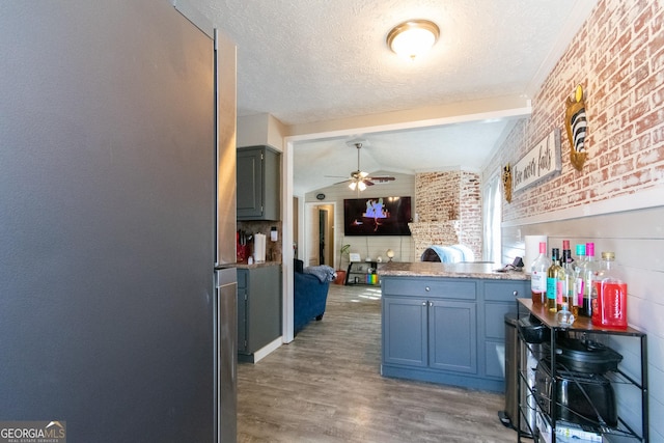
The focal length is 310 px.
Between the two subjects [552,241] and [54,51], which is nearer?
[54,51]

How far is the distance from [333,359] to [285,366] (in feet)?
1.60

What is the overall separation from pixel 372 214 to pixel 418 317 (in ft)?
17.7

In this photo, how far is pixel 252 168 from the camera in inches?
136

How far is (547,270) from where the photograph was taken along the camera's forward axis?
1848 millimetres

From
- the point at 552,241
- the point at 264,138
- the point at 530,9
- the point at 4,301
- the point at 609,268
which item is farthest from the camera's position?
the point at 264,138

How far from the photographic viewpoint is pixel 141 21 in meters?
0.64

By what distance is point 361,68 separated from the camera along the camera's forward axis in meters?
2.52

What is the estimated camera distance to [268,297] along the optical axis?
3.37 meters

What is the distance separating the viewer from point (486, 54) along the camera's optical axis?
2.31 metres

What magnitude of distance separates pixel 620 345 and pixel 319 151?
5.03 metres

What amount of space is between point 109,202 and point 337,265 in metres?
7.92

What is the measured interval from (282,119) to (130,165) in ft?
10.5

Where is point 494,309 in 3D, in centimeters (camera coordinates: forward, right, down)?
(250, 133, 72)

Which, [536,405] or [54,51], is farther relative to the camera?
[536,405]

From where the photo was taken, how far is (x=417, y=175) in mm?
7199

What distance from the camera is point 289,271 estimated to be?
3.67 metres

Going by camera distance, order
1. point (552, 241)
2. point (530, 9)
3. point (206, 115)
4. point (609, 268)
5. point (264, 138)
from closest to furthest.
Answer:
point (206, 115), point (609, 268), point (530, 9), point (552, 241), point (264, 138)

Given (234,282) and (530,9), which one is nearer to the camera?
(234,282)

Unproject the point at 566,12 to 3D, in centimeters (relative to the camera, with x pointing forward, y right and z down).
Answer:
(187, 143, -127)

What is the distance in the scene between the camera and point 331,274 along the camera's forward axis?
477 centimetres

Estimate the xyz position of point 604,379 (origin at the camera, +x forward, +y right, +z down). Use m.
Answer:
(1.36, 1.20, 0.70)

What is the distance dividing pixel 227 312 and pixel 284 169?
2.95m
